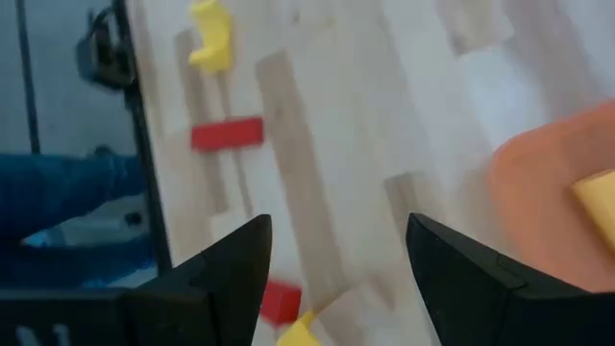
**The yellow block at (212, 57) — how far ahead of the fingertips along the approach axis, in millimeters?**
230 mm from the fingertips.

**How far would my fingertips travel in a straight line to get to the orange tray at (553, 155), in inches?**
Roughly 8.4 in.

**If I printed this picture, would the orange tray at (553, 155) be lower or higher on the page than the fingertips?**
In the picture, the orange tray at (553, 155) appears higher than the fingertips.

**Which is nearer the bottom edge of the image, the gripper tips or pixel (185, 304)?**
Pixel (185, 304) is nearer the bottom of the image than the gripper tips.

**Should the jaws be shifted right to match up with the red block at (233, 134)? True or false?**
false

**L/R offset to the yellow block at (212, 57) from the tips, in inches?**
4.2 in left or so.

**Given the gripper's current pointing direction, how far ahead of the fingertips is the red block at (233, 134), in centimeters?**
20.3 cm.

